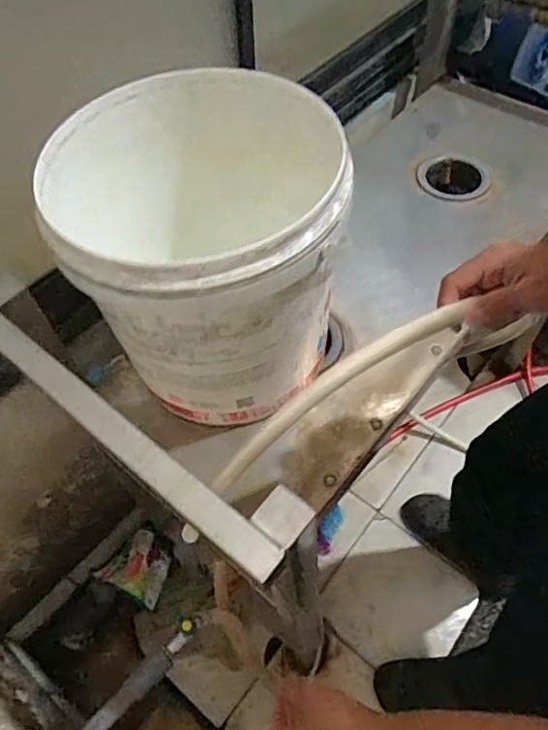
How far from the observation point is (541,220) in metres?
0.876

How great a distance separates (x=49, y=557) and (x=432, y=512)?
2.771 feet

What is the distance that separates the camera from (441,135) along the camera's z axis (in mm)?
1010

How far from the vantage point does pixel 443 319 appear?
1.535 feet

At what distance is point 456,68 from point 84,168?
902mm

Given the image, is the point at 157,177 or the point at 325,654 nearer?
the point at 157,177

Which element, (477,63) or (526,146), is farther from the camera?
(477,63)

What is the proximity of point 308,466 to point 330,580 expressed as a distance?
710mm

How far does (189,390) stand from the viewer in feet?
2.085

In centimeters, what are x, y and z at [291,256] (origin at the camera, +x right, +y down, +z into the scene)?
(1.5, -9.4, 47.4)

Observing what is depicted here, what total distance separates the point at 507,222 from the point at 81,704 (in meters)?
1.215

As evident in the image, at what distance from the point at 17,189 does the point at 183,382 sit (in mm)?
394

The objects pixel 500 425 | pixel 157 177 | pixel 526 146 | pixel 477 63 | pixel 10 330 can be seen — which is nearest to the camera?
pixel 10 330

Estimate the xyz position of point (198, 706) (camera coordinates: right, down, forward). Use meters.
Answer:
(-0.156, 0.710, 1.142)

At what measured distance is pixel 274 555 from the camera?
0.428 m

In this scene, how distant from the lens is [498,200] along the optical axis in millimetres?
921

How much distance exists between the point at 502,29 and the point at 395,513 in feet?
3.498

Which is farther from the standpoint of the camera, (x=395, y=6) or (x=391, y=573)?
(x=391, y=573)

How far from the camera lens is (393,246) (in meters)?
0.871

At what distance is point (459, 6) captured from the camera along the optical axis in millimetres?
1047

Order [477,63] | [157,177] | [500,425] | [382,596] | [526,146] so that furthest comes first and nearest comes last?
[382,596]
[477,63]
[526,146]
[500,425]
[157,177]

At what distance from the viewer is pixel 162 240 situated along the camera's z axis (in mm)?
745

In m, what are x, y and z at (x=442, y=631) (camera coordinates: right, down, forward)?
(0.371, 0.586, 1.206)
